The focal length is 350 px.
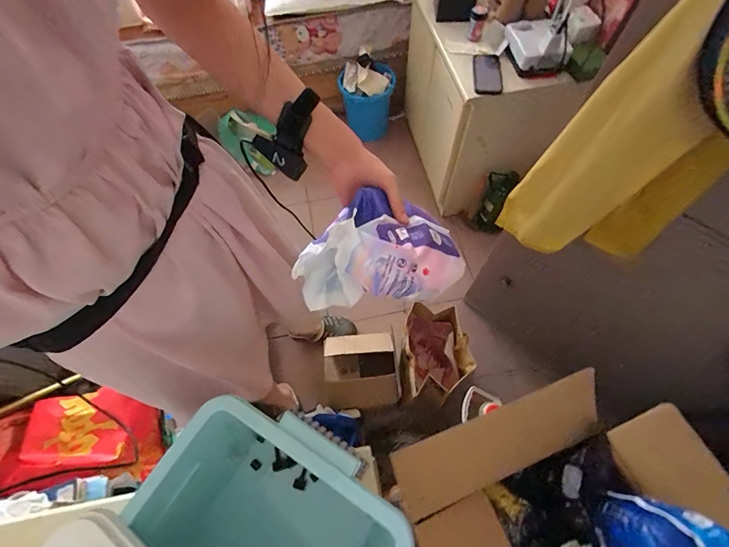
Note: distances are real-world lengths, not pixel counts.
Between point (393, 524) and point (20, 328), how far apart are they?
0.41 metres

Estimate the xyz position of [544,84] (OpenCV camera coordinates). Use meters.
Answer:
(0.531, -0.557, 1.039)

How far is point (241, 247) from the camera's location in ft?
1.61

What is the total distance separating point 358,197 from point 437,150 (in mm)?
1181

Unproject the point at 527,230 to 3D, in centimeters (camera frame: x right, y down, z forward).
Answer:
(35.9, -9.5, 77.4)

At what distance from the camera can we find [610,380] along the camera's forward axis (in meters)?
1.07

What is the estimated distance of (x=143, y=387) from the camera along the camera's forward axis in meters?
0.51

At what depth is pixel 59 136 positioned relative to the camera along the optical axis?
20.3 cm

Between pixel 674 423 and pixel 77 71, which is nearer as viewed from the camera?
pixel 77 71

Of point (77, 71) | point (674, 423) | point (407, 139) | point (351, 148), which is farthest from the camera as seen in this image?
point (407, 139)

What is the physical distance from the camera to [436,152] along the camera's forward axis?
1519 millimetres

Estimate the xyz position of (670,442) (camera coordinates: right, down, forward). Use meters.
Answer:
(0.593, 0.328, 0.681)

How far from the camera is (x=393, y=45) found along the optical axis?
1511mm

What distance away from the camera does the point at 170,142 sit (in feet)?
1.11

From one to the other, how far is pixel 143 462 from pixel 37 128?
123.7cm

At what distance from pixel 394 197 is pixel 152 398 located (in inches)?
19.15

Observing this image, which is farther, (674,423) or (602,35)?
(602,35)

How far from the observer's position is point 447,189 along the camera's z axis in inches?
60.70

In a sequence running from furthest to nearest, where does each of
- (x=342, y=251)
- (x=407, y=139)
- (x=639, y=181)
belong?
(x=407, y=139), (x=639, y=181), (x=342, y=251)

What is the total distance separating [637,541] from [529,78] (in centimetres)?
110.1

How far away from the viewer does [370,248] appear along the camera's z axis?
1.334ft

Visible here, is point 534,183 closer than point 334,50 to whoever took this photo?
Yes

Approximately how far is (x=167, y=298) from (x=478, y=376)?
3.814 ft
